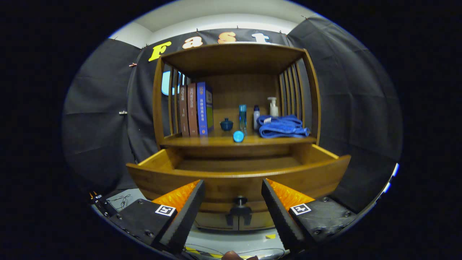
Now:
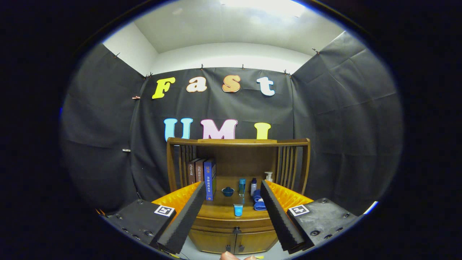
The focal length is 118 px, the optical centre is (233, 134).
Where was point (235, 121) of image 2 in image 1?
hidden
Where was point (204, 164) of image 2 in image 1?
[197, 85]
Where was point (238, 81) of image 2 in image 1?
[233, 36]
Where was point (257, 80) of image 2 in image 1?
[253, 35]
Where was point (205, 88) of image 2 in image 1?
[201, 43]
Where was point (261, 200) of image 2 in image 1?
[267, 119]
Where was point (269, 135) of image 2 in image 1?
hidden
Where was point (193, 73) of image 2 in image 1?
[189, 35]
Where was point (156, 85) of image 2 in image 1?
[152, 51]
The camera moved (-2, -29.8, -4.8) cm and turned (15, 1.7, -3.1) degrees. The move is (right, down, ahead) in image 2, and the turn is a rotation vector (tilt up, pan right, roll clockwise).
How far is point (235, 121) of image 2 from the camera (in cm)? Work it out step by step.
In image 1: hidden, so can't triangulate
Depth ~ 109.2 cm
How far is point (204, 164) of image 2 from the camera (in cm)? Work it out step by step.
In image 1: (197, 85)
Lens distortion: too large to triangulate
Depth ~ 56.3 cm
